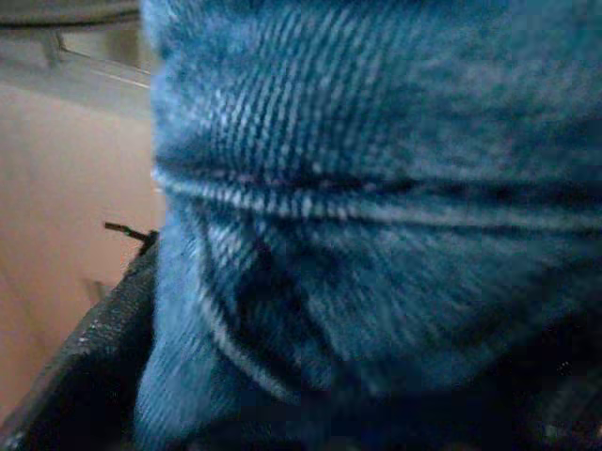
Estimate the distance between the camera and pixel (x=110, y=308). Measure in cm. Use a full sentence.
From the viewpoint of this photo, pixel (x=110, y=308) is 6 cm away.
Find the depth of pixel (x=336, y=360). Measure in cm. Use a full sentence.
The distance from the camera to pixel (x=336, y=360) comes out to 6 cm.
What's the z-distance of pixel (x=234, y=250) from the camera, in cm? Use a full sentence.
From the lens, pixel (x=234, y=250) is about 5 cm away.
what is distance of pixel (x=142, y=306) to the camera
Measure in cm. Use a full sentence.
From where the picture was taken, pixel (x=142, y=306) is about 6 cm away.
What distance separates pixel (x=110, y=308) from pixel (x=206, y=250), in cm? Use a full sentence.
The direct distance between pixel (x=110, y=308) and pixel (x=206, y=250) works out to 2 cm.
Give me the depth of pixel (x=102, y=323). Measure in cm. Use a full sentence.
From the viewpoint of this photo, pixel (x=102, y=323) is 6 cm away.
